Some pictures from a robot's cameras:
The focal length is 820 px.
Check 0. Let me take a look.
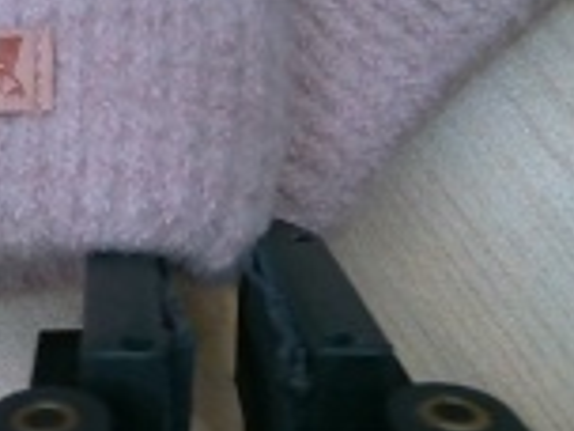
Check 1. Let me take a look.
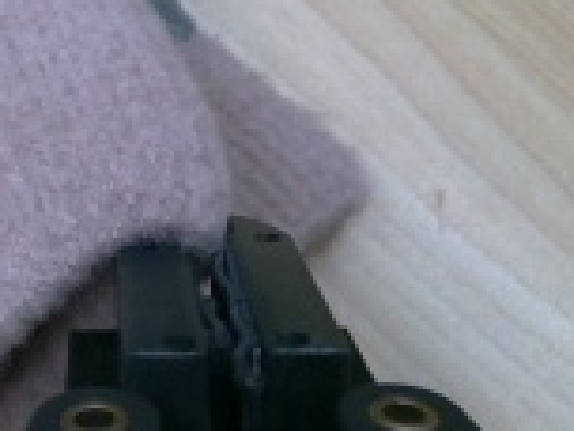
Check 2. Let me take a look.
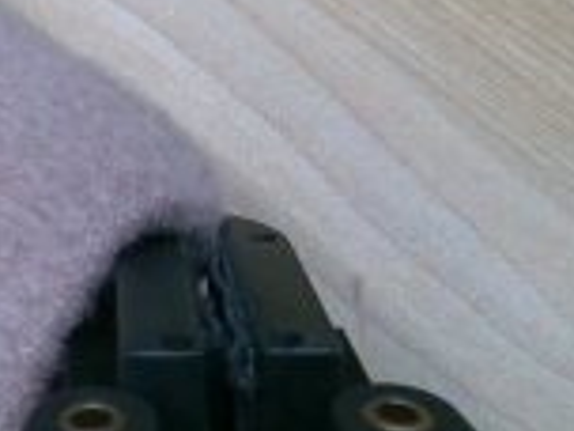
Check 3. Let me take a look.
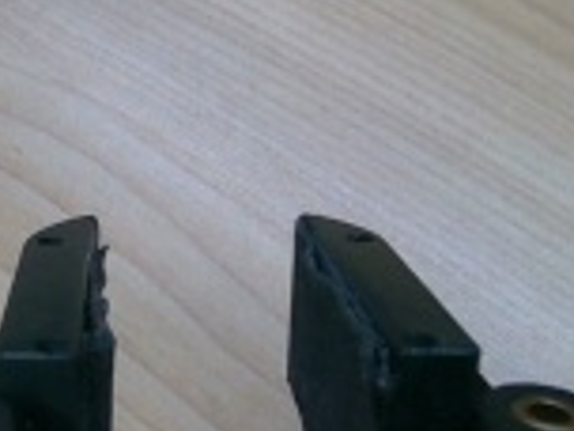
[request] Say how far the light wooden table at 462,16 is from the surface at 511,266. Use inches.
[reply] 2.5 inches.
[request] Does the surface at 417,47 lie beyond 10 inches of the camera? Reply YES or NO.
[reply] NO.
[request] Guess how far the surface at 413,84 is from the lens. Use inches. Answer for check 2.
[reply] 6.3 inches.
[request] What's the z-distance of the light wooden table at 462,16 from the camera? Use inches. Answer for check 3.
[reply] 8.2 inches.
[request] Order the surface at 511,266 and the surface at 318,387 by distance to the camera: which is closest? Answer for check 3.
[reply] The surface at 318,387.
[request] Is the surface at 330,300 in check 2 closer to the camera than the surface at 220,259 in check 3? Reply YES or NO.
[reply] YES.
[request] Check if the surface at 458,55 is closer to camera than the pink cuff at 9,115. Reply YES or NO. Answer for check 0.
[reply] NO.
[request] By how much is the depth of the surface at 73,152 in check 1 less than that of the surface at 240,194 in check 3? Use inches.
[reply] 3.3 inches.
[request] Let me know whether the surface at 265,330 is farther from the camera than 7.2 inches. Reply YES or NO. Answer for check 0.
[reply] NO.
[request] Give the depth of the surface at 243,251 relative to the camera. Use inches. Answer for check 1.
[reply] 3.8 inches.
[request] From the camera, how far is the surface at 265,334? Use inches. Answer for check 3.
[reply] 6.8 inches.
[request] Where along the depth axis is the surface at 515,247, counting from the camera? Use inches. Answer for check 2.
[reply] 6.0 inches.
